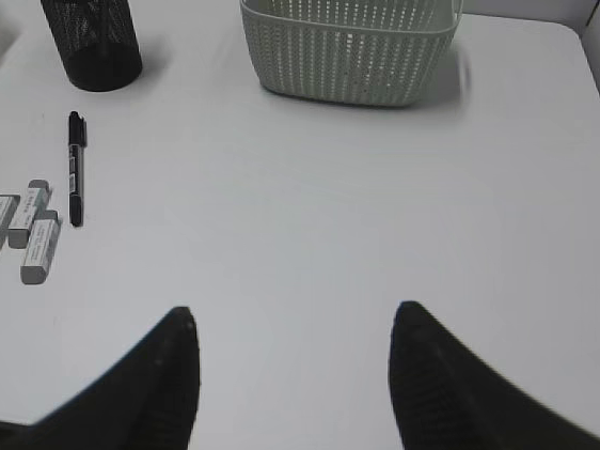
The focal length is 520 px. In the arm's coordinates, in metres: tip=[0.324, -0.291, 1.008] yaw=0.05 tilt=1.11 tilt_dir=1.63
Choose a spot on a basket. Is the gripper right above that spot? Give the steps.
Basket: at (348, 47)
Spot straight below the gripper: below the image
Offset right in the image ~ 0.050 m
Offset up in the image ~ 0.378 m
Image right, in the arm's axes = (cos(yaw), sin(yaw)) = (cos(0.05), sin(0.05)) = (0.999, 0.050)
Image up, in the arm's axes = (-sin(yaw), cos(yaw)) = (-0.050, 0.999)
Move = offset right * image right + offset up * image up = 0.050 * (0.999, 0.050) + 0.378 * (-0.050, 0.999) = (0.031, 0.380) m
Target = tip + move = (0.324, -0.291) + (0.031, 0.380) = (0.355, 0.089) m
Distance to move = sqrt(0.031**2 + 0.380**2) = 0.381 m
Lined up (within 0.02 m)? 0.381 >= 0.02, so no
